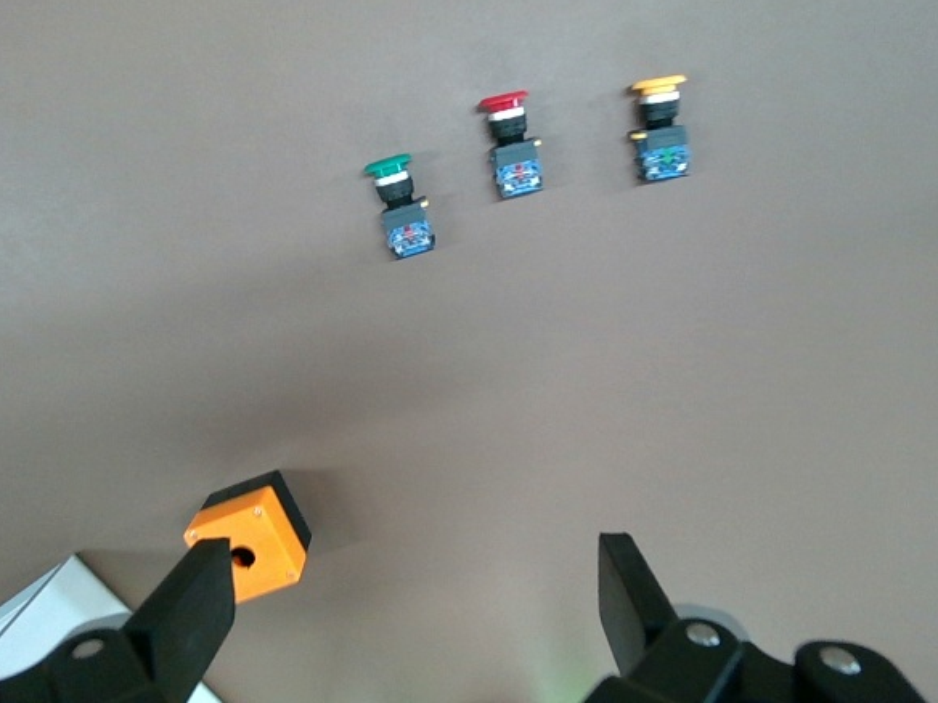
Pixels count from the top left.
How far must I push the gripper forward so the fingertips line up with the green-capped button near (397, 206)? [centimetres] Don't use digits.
Thirty-four centimetres.

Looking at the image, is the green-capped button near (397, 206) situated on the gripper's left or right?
Left.

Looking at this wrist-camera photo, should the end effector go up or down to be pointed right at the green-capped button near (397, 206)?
Up.

